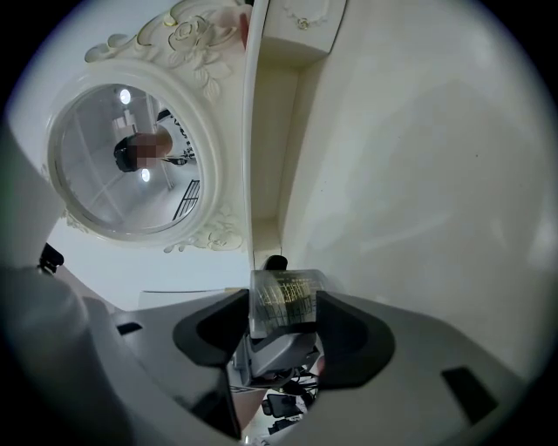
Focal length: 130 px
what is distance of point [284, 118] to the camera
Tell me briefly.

Judging by eye, point [284, 118] is 8.2 inches from the camera.

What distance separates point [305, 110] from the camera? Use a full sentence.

Seen from the camera, point [305, 110] lies at a depth of 6.3 inches.

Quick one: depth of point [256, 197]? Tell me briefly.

Point [256, 197] has a depth from the camera of 13.4 inches.

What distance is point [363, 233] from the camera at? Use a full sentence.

Relative to the camera, point [363, 233] sits at a depth of 3.9 inches.

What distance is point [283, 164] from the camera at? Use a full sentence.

The distance between the camera and point [283, 164] comes out to 11.2 inches.

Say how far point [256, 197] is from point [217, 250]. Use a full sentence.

The real-world distance between point [256, 197] and point [217, 250] is approximately 10.9 inches.

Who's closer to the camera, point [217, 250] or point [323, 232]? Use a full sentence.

For point [217, 250] versus point [323, 232], closer to the camera is point [323, 232].

